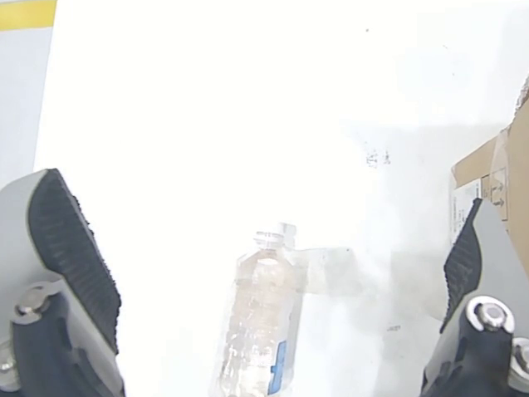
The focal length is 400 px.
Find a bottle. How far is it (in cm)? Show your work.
Position in the image: (247, 385)
Edge pixels: (228, 315), (289, 328)
Apparent size = √((289 − 228)² + (328 − 315)²) = 62 px
True size ≈ 6.5 cm
Distance = focal length × true size ÷ apparent size = 400 × 6.5 ÷ 62 = 41.9 cm
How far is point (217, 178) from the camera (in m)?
0.434
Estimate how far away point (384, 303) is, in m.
0.388
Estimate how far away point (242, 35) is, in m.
0.447
